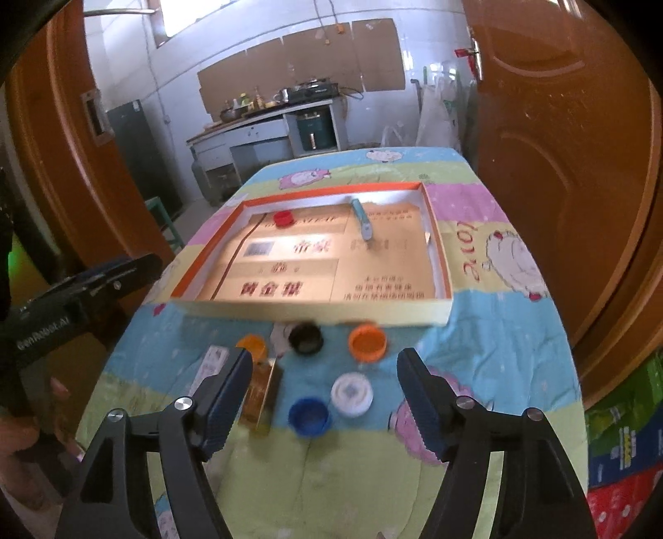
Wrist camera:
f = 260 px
- Need the farther of the teal tube at (361, 218) and the red cap at (283, 218) from the camera.
Options: the teal tube | the red cap
- the red cap
- Work out how far the spot at (187, 197) is from the spot at (296, 431).
Options: 6213 mm | 3152 mm
- 3152 mm
- Quick check: how far is the spot at (289, 490) from the teal tube at (361, 218)?
Options: 620 mm | 291 mm | 1322 mm | 2819 mm
- 291 mm
- When you look at this photo, can you tell me which of the two, the spot at (250, 137) or the shallow orange-rimmed box at (439, 248), is positioned farther away from the camera that took it?
Options: the shallow orange-rimmed box at (439, 248) | the spot at (250, 137)
- the spot at (250, 137)
- From where this photo was taken, how far away is the spot at (461, 183)?
Options: 83 mm | 391 mm | 851 mm | 180 mm
- 391 mm
- Estimate how far from the lens the spot at (187, 197) is.
Options: 4245 mm | 1596 mm | 2603 mm | 6923 mm
- 2603 mm
